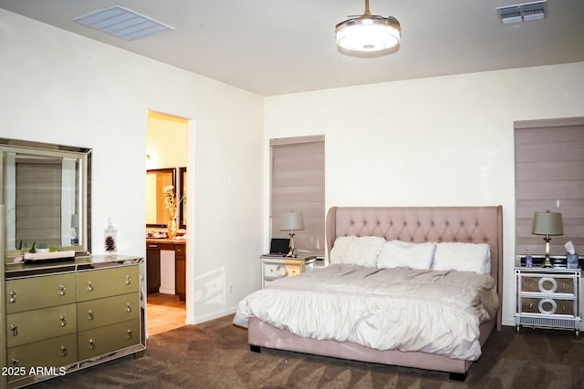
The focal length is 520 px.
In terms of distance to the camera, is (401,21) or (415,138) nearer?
(401,21)

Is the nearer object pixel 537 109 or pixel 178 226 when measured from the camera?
pixel 537 109

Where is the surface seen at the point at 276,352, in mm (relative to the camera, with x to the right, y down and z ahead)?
(-139, 1374, 4504)

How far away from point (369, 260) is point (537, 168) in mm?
2042

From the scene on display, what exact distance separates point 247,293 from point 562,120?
4.11 m

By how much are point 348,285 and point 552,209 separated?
2.56m

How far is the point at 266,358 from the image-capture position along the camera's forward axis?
14.2 feet

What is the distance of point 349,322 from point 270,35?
2.50 meters

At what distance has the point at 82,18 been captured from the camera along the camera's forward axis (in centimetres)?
405

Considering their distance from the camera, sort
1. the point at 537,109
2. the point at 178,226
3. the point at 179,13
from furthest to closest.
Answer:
the point at 178,226
the point at 537,109
the point at 179,13

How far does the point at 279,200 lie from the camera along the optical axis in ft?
22.5

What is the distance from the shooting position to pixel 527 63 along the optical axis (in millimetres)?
5367

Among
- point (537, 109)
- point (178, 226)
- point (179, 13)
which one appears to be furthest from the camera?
point (178, 226)

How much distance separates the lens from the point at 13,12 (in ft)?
13.1

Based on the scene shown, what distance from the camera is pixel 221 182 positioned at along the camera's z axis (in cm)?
614

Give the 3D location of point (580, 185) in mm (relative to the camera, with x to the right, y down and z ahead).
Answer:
(2975, -94, 5332)

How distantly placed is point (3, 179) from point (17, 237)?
1.55ft

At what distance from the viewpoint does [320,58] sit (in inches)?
205

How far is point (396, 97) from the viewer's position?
20.2 ft

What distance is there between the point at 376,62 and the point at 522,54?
1405 mm

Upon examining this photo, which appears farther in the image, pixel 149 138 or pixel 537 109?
pixel 149 138

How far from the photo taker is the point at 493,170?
565 centimetres

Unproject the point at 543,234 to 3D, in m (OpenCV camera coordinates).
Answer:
(2.50, 0.40, 5.15)
